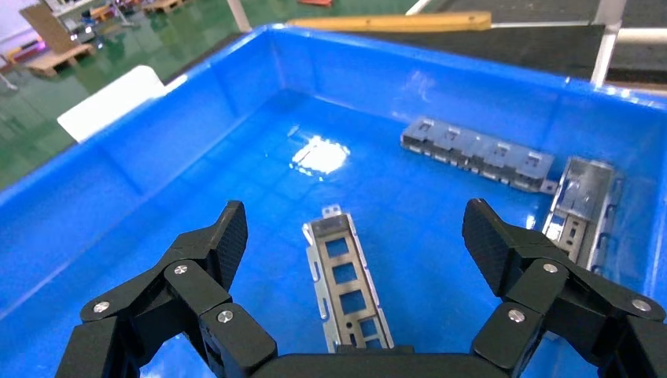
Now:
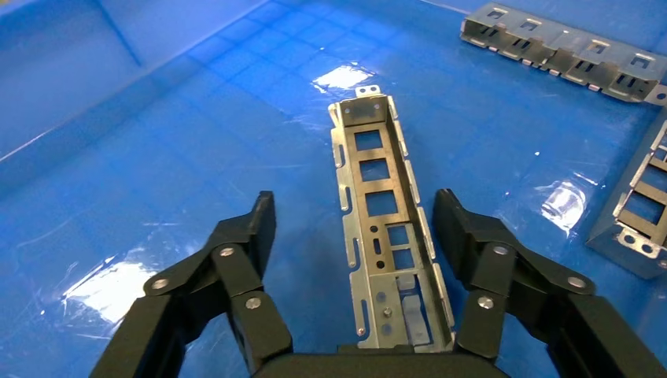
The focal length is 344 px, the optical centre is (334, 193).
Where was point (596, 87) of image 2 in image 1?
[506, 181]
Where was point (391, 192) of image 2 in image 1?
[359, 291]
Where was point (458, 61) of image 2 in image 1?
[401, 167]
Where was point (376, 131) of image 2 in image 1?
[342, 239]
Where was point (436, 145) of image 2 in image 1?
[391, 243]
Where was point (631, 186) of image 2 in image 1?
hidden
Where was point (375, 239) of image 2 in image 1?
[351, 334]
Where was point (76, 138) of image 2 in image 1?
[92, 267]
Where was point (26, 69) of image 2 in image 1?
[51, 217]
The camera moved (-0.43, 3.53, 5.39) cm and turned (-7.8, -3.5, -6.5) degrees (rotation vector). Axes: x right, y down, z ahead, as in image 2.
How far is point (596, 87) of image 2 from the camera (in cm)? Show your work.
Match in image 1: (506, 181)
Lens distortion: small
Corrected for the turn = (506, 181) rotated by (7.8, 3.5, 6.5) degrees = (538, 154)
Shift in y = 154 - 87 = 67 px
Pixels from centre = 154 - 193 = -39 px
Depth = (focal length * move down - pixels from centre * move ahead) / shift = (344 * 3.53 - (-39) * 5.39) / 67 = (1214.32 - (-210.21)) / 67 = 1424.53 / 67 = 21.3 cm
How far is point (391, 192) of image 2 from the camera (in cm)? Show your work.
Match in image 1: (359, 291)
Lens distortion: small
Corrected for the turn = (359, 291) rotated by (7.8, 3.5, 6.5) degrees = (371, 246)
Shift in y = 246 - 192 = 54 px
Pixels from centre = 246 - 193 = 53 px
Depth = (focal length * move down - pixels from centre * move ahead) / shift = (344 * 3.53 - 53 * 5.39) / 54 = (1214.32 - 285.67) / 54 = 928.65 / 54 = 17.2 cm
